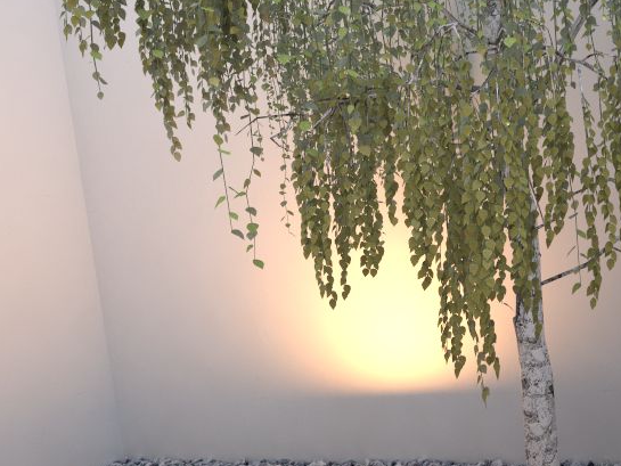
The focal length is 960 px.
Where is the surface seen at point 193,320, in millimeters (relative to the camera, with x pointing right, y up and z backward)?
(-489, -390, -4523)

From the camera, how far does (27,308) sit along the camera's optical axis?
4.52 metres

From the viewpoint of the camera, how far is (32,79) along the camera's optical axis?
465cm

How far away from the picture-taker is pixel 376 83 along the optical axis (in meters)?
2.30

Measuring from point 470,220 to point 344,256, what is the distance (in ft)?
2.10

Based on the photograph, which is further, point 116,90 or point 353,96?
point 116,90

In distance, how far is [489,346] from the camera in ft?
6.57

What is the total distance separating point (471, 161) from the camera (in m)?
2.06

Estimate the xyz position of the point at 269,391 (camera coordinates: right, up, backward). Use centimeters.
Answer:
(-16, -68, -433)

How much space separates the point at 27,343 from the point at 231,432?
0.91 m

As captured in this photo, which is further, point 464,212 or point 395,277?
point 395,277

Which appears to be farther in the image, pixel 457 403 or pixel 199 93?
pixel 199 93

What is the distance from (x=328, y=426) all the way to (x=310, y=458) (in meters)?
0.18

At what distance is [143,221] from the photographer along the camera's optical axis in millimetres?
4626

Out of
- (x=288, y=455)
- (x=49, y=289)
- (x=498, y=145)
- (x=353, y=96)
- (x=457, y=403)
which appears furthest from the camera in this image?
(x=49, y=289)

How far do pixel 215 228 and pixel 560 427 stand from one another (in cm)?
175

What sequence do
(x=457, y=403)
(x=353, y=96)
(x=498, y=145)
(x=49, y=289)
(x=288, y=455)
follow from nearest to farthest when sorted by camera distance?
(x=498, y=145) → (x=353, y=96) → (x=457, y=403) → (x=288, y=455) → (x=49, y=289)

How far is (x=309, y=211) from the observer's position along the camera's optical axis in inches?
91.3

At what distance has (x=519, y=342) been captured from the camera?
2.99 m

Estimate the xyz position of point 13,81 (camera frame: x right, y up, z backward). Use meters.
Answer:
(-1.19, 0.62, -4.57)

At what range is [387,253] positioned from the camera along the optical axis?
3.91 meters

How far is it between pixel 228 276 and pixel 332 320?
54 cm

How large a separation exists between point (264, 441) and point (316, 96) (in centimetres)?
233
